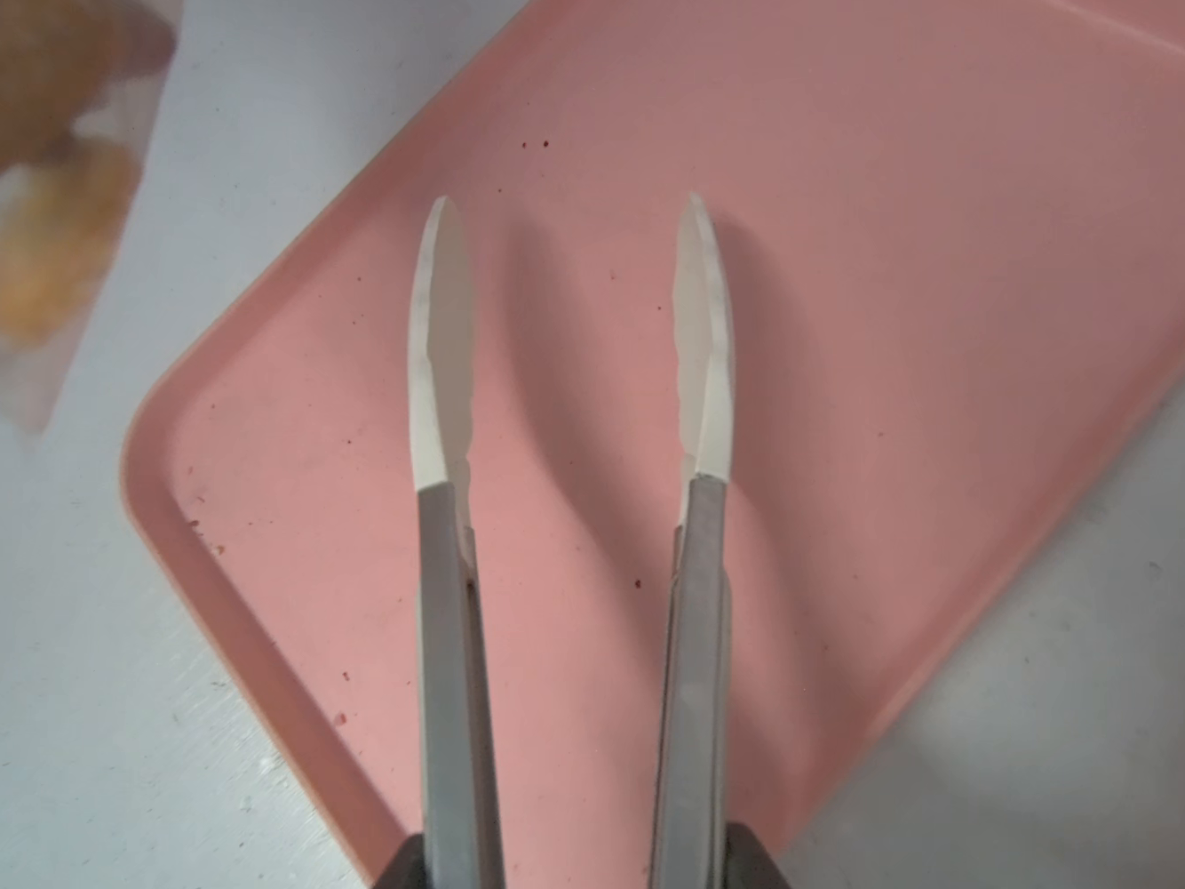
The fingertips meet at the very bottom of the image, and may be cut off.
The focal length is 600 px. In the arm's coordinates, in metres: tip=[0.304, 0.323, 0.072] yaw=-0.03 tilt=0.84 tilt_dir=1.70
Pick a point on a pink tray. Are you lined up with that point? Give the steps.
Pink tray: at (1007, 172)
Spot straight below the gripper: (590, 835)
Error right in the image ≈ 0.124 m
Error up in the image ≈ 0.164 m
Image right, in the arm's axes = (cos(yaw), sin(yaw)) = (cos(-0.03), sin(-0.03)) = (1.000, -0.030)
Image up, in the arm's axes = (-sin(yaw), cos(yaw)) = (0.030, 1.000)
Move = error right × image right + error up × image up = 0.124 × (1.000, -0.030) + 0.164 × (0.030, 1.000) = (0.129, 0.160) m
New position = tip + move = (0.304, 0.323) + (0.129, 0.160) = (0.433, 0.483) m
Length of the move = √(0.129² + 0.160²) = 0.206 m
Lined up (within 0.02 m)? 0.206 ≥ 0.02, so no
